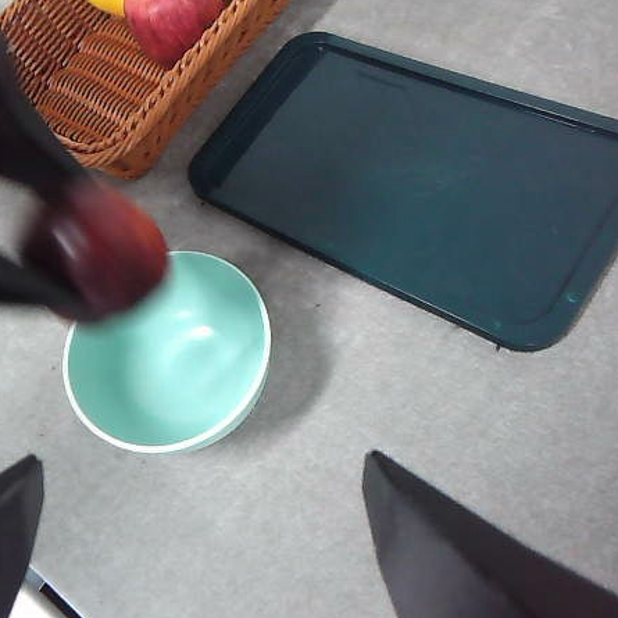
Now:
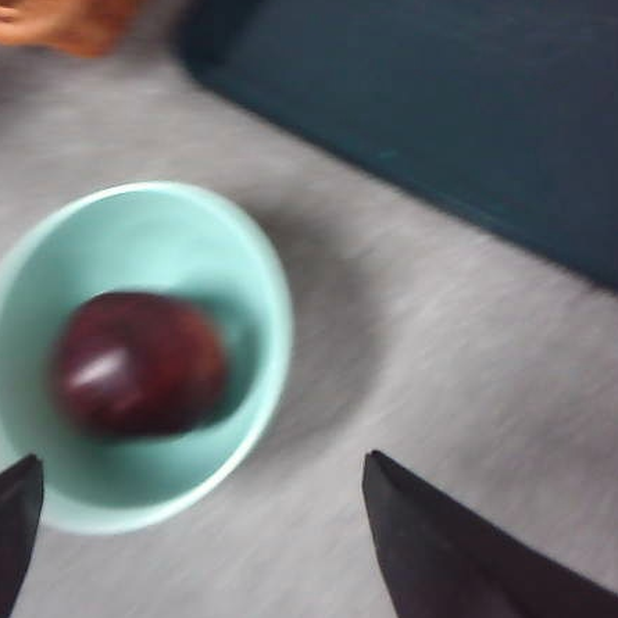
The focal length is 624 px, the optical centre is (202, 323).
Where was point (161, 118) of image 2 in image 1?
[178, 220]
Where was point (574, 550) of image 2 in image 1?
[450, 482]
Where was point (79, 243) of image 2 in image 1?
hidden
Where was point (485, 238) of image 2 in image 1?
[390, 298]
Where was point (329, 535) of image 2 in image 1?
[297, 484]
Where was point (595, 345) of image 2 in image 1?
[457, 358]
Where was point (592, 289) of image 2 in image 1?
[454, 326]
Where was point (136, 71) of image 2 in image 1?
[160, 190]
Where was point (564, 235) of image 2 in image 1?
[436, 294]
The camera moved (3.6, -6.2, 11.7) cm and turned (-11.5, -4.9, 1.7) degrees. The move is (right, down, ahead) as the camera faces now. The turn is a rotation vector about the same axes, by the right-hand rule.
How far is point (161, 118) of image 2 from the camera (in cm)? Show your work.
Same point in image 1: (178, 220)
Lens distortion: small
With the camera's turn undone = (178, 220) rotated by (11.5, 4.9, -1.7) degrees = (227, 85)
Shift in x = 227 - 161 = 66 px
Pixels from centre = 227 - 202 = 25 px
Depth = (focal length · move right - pixels from centre · move ahead) / shift = (624 · 3.6 - 25 · 11.7) / 66 = (2246.4 - 292.5) / 66 = 1953.9 / 66 = 29.6 cm
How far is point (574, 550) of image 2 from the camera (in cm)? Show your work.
Same point in image 1: (450, 482)
Lens distortion: small
With the camera's turn undone = (450, 482) rotated by (11.5, 4.9, -1.7) degrees = (509, 349)
Shift in y = 349 - 550 = -201 px
Pixels from centre = 349 - 323 = 26 px
Depth = (focal length · move down - pixels from centre · move ahead) / shift = (624 · (-6.2) - 26 · 11.7) / (-201) = (-3868.8 - 304.2) / (-201) = -4173 / (-201) = 20.8 cm
